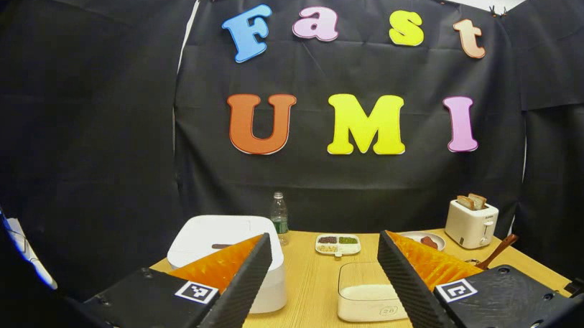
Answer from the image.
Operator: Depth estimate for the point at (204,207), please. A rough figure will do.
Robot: The z-distance from the camera to the point at (204,207) is 103 cm.
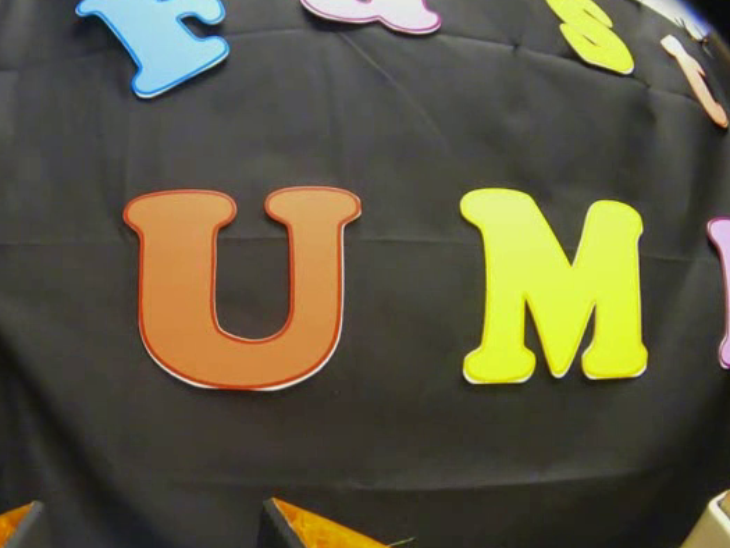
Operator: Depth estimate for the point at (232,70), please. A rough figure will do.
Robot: The z-distance from the camera to the point at (232,70) is 57 cm.
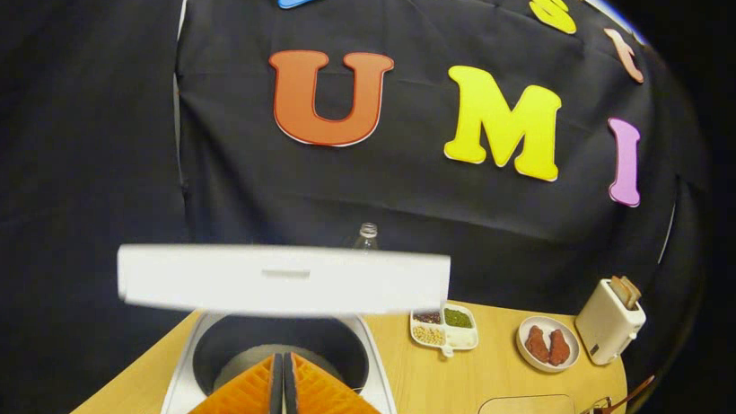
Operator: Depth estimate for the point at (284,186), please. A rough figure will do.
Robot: The z-distance from the camera to the point at (284,186) is 71 cm.
